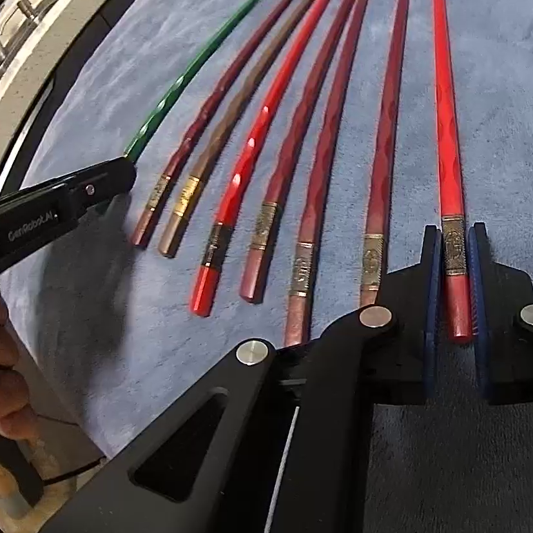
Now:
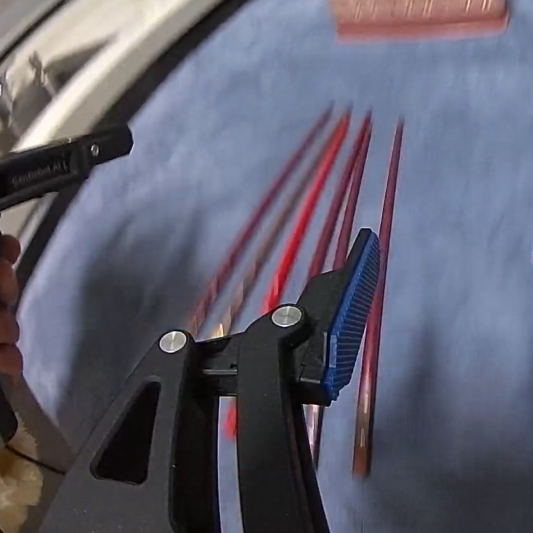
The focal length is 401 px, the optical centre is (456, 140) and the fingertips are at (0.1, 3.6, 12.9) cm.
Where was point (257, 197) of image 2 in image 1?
[249, 34]
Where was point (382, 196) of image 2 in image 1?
[394, 7]
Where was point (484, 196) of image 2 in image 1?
out of view
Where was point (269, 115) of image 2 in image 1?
out of view
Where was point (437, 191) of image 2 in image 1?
out of view
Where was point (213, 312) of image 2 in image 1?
[187, 165]
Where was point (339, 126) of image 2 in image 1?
out of view
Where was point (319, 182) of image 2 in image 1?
[321, 5]
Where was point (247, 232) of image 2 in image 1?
[235, 71]
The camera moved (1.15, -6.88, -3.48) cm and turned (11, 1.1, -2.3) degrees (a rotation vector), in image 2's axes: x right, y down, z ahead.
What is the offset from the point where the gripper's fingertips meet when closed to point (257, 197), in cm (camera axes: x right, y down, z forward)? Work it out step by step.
Same point in image 1: (249, 34)
Lens distortion: too large to triangulate
Depth by eye ≈ 26.1 cm
Right of the camera ≈ -14.3 cm
Down from the camera ≈ 4.1 cm
From the fingertips = (right, down, depth) - fingertips = (-14.3, 4.1, 26.1) - (0.1, 3.6, 12.9) = (-14.4, 0.5, 13.2) cm
Between the fingers? no
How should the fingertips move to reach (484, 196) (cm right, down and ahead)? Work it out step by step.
Same point in image 1: out of view, so can't triangulate
Depth by eye ≈ 24.4 cm
Right of the camera = (x - centre x) * depth / focal length = (484 - 456) * 24.4 / 401 = 1.7 cm
Down from the camera = (y - centre y) * depth / focal length = (196 - 140) * 24.4 / 401 = 3.4 cm
From the fingertips = (right, down, depth) - fingertips = (1.7, 3.4, 24.4) - (0.1, 3.6, 12.9) = (1.6, -0.2, 11.5) cm
Between the fingers? no
